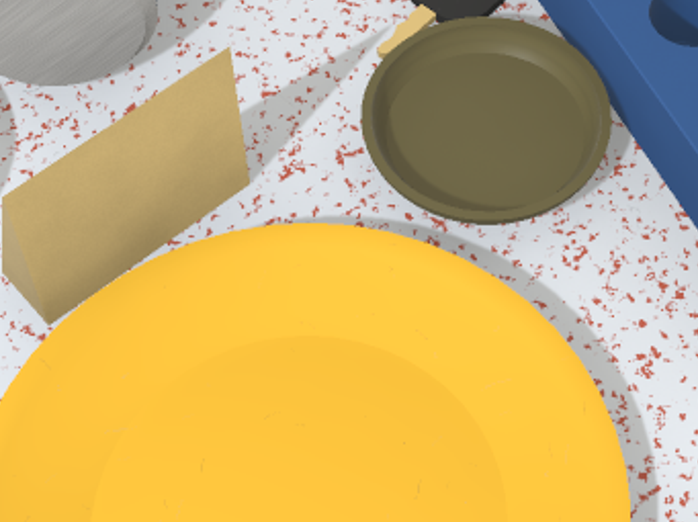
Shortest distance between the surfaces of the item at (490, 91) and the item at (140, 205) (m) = 0.03
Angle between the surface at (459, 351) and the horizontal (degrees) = 17
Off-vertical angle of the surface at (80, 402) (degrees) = 72
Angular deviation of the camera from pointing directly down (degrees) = 31
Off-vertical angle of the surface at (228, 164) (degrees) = 0
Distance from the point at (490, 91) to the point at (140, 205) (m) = 0.11
